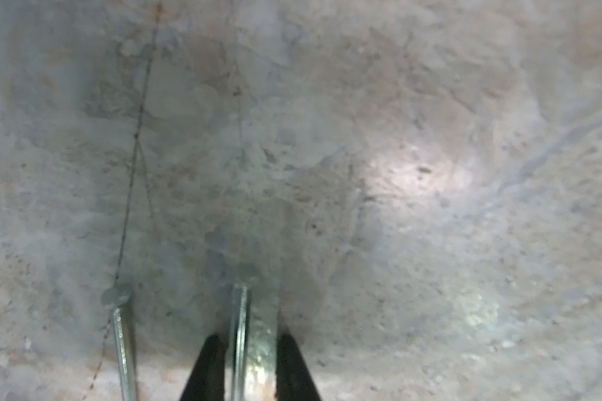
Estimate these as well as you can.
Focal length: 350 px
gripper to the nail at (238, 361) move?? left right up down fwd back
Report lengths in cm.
left 0.3 centimetres; down 0.4 centimetres; back 0.1 centimetres
